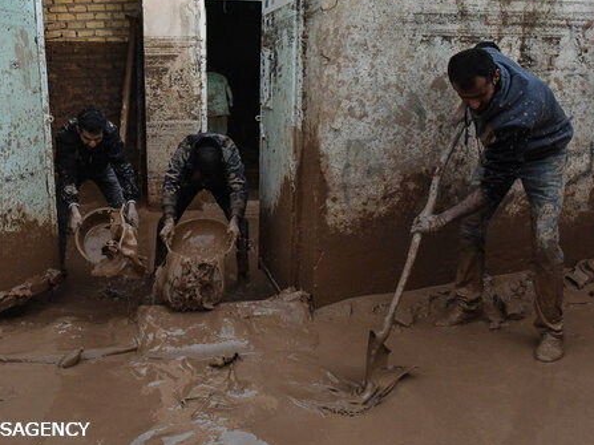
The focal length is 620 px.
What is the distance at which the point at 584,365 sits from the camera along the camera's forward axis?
348 cm

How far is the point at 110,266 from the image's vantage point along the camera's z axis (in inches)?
162

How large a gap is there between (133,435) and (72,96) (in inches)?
248

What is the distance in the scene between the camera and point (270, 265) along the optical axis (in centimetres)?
497

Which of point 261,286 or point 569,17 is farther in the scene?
point 261,286

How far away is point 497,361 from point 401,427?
0.90 m

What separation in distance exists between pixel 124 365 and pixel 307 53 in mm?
2156

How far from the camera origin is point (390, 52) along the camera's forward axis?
3.80 meters

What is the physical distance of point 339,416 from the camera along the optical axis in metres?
3.01

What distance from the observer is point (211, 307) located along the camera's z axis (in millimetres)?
3888

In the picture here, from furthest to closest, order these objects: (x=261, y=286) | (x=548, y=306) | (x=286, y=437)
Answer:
(x=261, y=286), (x=548, y=306), (x=286, y=437)

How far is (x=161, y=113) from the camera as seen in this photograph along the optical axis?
7.39 meters

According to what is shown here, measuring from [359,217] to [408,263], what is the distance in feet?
2.38

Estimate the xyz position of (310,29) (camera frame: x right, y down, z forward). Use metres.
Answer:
(0.08, -1.18, 3.81)

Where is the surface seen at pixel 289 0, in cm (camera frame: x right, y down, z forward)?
(-5, -145, 406)

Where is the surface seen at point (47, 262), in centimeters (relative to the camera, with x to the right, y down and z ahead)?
(-188, 30, 458)

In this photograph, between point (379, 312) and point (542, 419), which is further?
point (379, 312)

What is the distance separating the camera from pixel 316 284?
4048 millimetres

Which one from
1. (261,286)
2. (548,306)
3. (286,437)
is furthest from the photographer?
(261,286)

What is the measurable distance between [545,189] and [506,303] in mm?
915

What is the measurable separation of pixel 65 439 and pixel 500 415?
2.03 m

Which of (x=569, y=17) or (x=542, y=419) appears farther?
(x=569, y=17)

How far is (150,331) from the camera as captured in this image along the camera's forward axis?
144 inches
